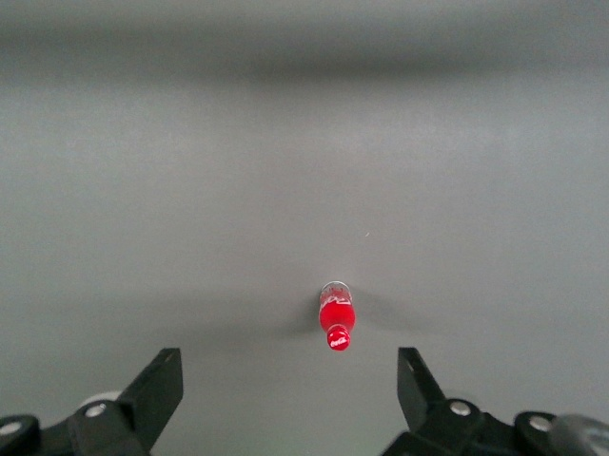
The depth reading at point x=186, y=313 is 65 cm.
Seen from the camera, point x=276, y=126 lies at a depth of 60 cm.
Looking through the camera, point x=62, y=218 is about 63 cm away.
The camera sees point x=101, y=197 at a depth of 62 cm.
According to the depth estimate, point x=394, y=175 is 61 cm from the camera.
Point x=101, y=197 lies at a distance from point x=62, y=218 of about 8 cm.
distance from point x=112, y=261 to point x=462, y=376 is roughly 63 cm
